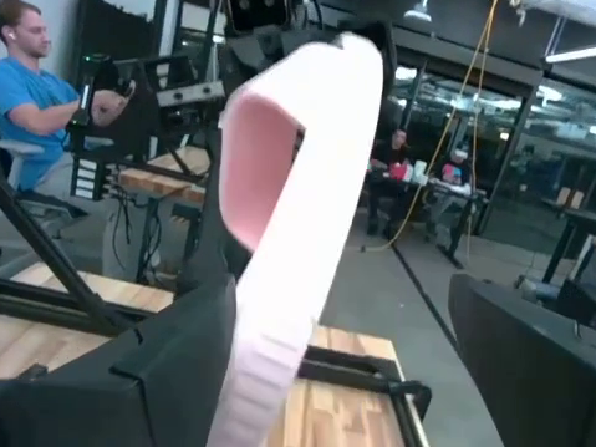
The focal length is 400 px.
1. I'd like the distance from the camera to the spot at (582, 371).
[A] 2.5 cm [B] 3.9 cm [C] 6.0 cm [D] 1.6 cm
[C]
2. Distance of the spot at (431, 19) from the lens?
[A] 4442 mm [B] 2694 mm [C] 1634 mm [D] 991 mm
[A]
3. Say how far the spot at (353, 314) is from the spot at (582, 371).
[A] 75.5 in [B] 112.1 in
[B]
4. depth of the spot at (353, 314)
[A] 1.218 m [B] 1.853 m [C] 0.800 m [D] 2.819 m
[D]
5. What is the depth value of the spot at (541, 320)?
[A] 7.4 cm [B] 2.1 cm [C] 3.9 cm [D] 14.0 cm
[A]
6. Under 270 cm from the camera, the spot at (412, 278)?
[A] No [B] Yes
[A]
